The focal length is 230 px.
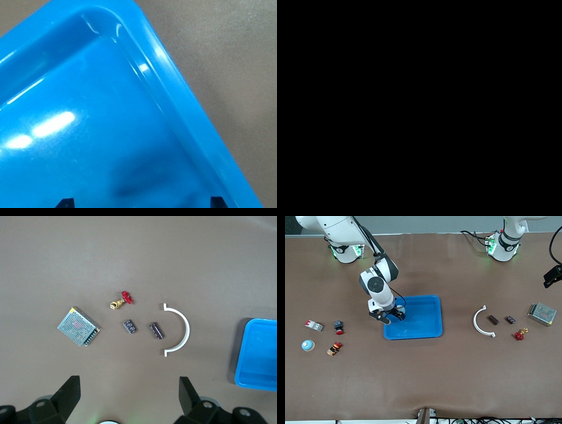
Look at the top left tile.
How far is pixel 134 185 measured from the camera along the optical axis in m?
0.174

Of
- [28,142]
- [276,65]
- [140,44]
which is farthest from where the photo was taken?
[28,142]

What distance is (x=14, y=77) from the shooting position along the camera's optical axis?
0.165 meters

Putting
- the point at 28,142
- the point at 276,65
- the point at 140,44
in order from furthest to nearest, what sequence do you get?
1. the point at 28,142
2. the point at 276,65
3. the point at 140,44

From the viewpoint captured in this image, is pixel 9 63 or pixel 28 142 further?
pixel 28 142

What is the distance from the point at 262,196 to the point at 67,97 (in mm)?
165

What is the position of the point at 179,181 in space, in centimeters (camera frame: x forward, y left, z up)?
(16.9, -3.1, -5.8)

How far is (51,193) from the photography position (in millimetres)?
184

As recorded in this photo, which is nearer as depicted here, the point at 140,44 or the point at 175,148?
the point at 140,44

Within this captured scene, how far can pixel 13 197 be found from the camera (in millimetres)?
188

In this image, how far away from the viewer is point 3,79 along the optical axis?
0.162 metres

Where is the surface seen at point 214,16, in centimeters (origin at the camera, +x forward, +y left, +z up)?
(16.0, -5.3, 6.1)

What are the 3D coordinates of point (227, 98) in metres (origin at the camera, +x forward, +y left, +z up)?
(0.162, -0.065, 0.004)

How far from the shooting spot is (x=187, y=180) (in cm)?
16.8

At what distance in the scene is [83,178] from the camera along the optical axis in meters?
0.179

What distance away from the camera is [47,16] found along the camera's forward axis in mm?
142

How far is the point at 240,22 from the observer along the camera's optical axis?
0.516 ft

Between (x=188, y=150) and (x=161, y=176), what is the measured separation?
2.8cm

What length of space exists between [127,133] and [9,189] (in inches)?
4.19

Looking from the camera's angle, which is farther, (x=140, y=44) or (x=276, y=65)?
(x=276, y=65)

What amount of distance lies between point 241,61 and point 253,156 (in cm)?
7.0

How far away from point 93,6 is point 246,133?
0.133 meters

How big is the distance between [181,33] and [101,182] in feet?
0.412
